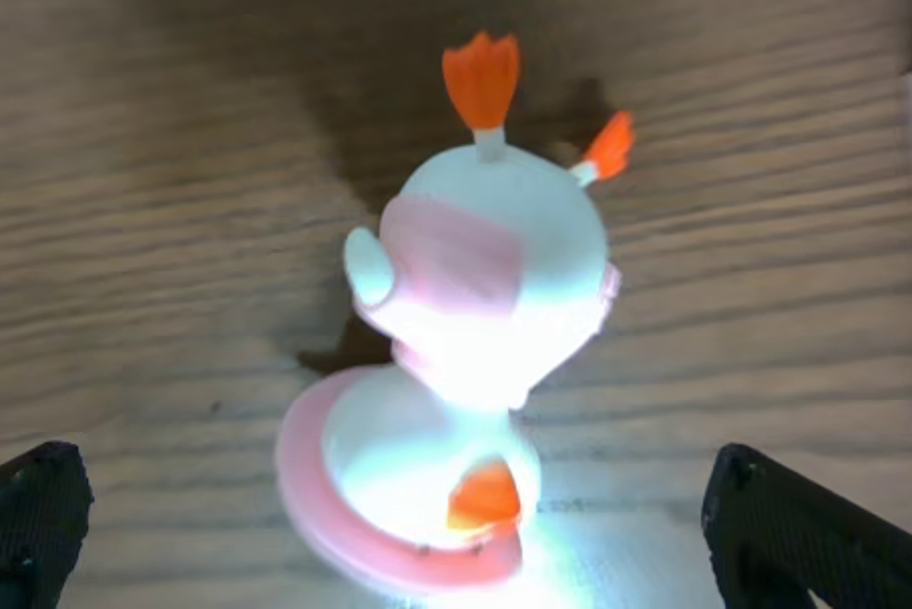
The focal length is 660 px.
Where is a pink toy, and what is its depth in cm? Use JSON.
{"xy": [485, 280], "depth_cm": 13.2}
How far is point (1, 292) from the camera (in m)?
0.184
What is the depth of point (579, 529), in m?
0.189
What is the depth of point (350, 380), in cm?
17.4
